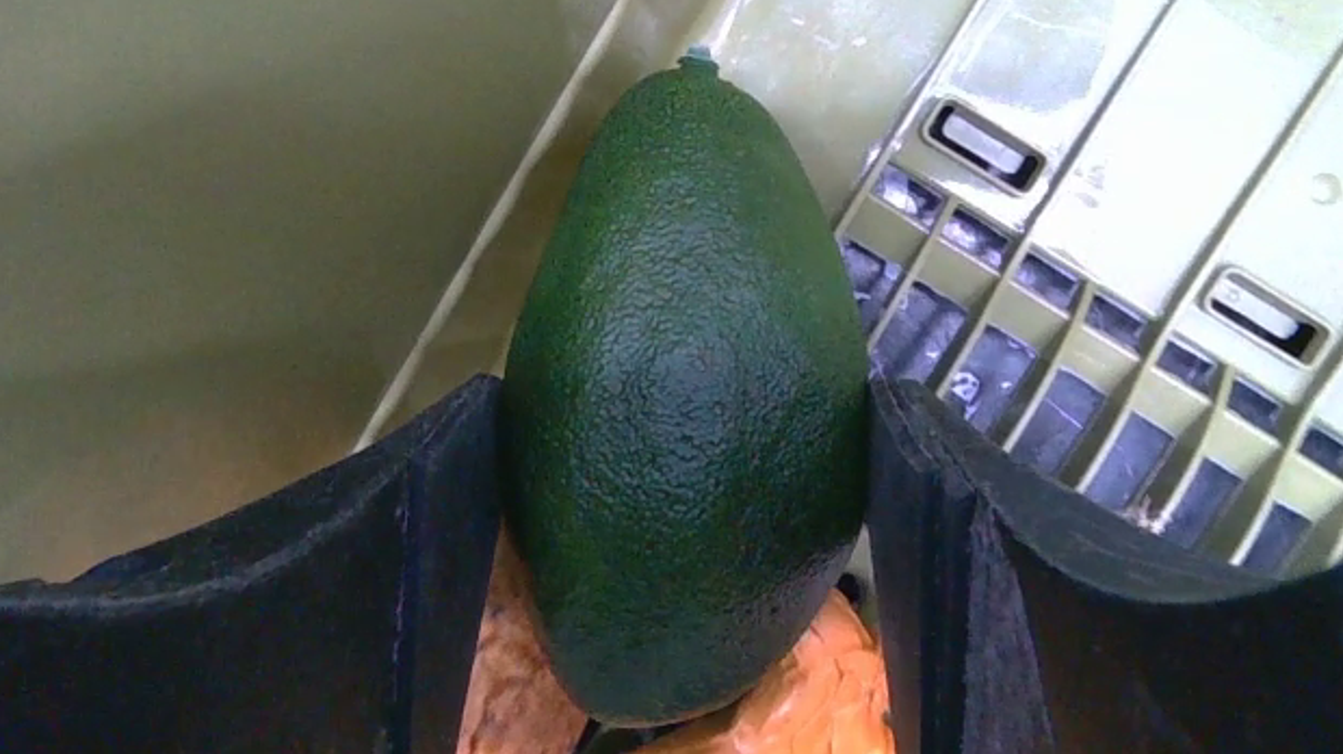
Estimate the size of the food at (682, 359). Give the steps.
True span ≈ 9.8 cm
Endpoints: (682, 61), (682, 720)
Span in pixels = 720 − 61 = 659 px
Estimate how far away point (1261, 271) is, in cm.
18.9
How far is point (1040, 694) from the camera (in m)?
0.066
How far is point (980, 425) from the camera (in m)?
0.195
